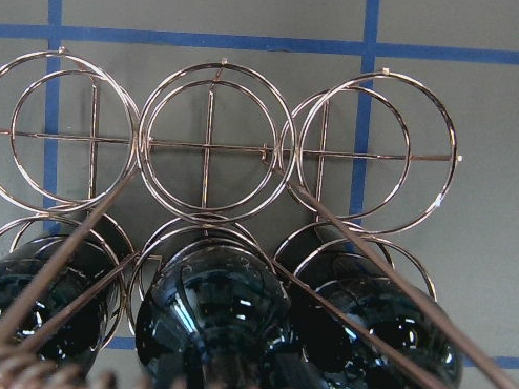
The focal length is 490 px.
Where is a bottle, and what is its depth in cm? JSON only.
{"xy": [213, 325], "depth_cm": 17.5}
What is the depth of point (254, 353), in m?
0.165
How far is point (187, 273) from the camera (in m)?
0.198
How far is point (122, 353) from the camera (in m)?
0.392
